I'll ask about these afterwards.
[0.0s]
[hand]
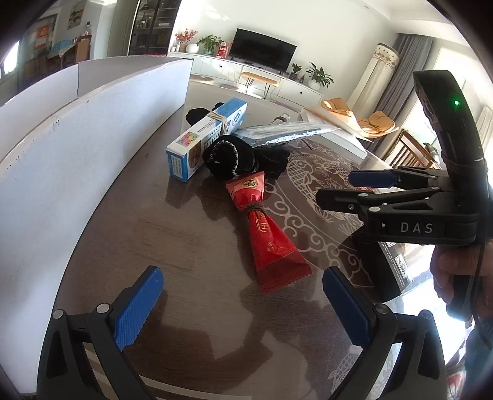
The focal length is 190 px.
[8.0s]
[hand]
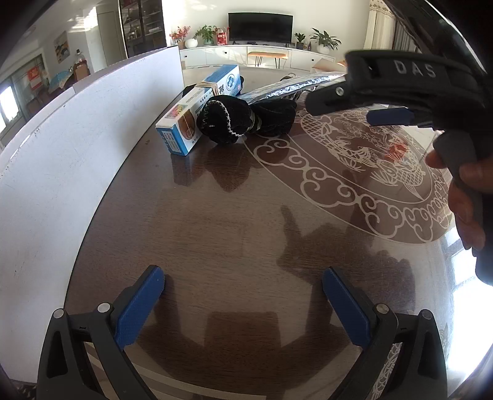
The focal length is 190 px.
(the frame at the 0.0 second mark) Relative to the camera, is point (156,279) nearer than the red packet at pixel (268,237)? Yes
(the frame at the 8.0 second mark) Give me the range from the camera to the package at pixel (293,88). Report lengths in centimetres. 19.4 cm
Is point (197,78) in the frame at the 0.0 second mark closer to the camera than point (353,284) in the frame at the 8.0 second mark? No
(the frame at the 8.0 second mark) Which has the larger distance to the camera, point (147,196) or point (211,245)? Point (147,196)
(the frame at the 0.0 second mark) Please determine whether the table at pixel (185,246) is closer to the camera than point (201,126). Yes
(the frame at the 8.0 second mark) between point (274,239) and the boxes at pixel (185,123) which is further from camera The boxes at pixel (185,123)
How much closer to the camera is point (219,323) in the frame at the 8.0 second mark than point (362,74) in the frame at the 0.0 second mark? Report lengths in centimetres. 175.0 cm
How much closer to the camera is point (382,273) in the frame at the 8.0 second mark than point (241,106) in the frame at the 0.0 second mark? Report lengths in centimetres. 11.4 cm
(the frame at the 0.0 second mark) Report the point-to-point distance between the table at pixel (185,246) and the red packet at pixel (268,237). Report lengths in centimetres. 6.9 cm
